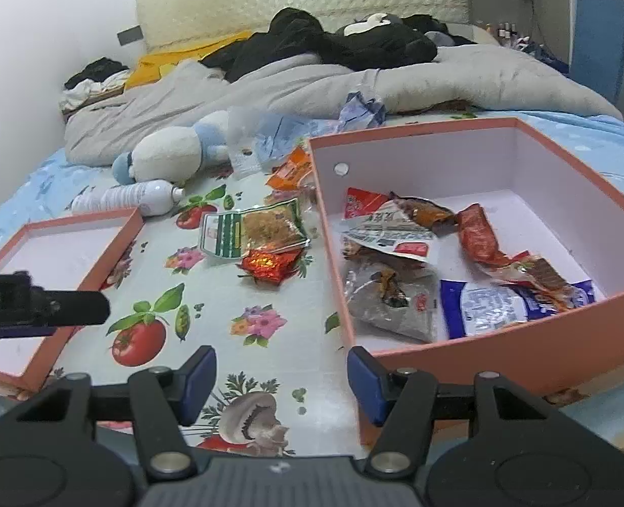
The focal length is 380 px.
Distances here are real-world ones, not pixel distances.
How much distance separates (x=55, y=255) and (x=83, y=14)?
2.078 meters

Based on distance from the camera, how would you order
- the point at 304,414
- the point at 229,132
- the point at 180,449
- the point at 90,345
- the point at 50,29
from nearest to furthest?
the point at 180,449 < the point at 304,414 < the point at 90,345 < the point at 229,132 < the point at 50,29

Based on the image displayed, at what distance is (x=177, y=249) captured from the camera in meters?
0.514

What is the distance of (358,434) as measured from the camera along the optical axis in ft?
0.897

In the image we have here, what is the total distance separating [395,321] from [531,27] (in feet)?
7.156

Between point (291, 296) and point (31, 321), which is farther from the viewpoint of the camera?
point (291, 296)

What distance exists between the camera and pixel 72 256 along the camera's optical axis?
0.539m

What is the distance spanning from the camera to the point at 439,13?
1635 millimetres

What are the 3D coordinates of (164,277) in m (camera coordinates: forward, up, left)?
(0.469, -0.031, 0.194)

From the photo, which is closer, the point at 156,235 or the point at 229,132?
the point at 156,235

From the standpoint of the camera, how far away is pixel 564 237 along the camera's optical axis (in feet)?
1.302

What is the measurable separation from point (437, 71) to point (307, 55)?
363mm

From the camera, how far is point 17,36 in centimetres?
122.6

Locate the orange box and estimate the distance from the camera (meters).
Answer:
(529, 351), 0.206 meters

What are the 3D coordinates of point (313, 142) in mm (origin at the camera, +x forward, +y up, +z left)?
(463, 140, -3)

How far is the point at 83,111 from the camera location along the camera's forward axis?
111.0 cm

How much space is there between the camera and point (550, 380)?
23.7 cm

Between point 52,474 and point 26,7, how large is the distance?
2.318 m
